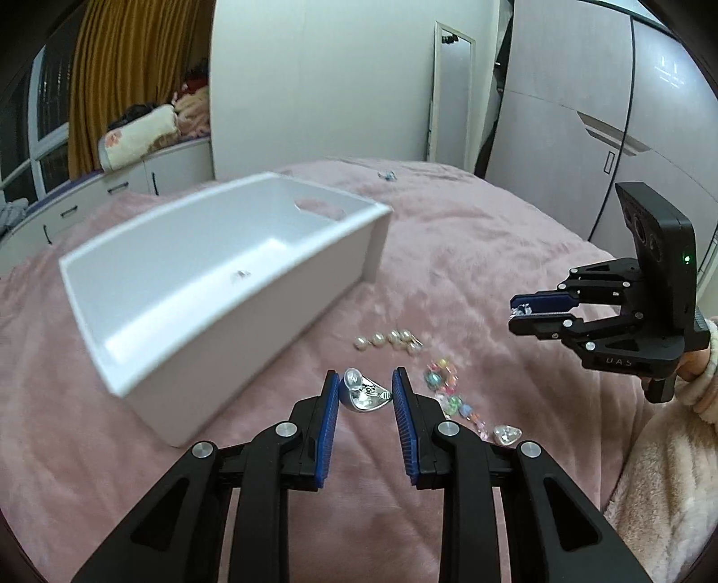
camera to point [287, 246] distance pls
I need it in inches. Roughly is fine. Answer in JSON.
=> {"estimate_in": 15}
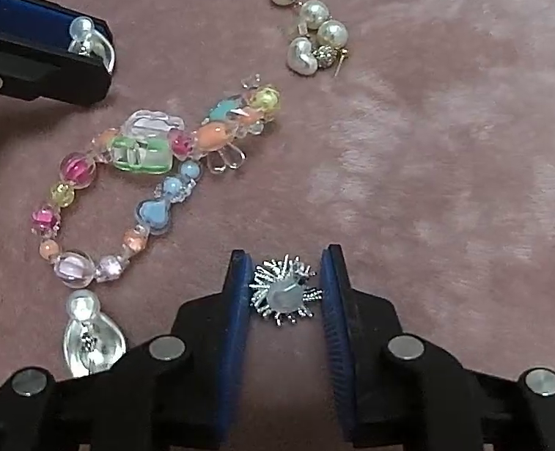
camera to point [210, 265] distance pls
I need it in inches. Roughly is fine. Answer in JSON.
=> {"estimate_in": 5}
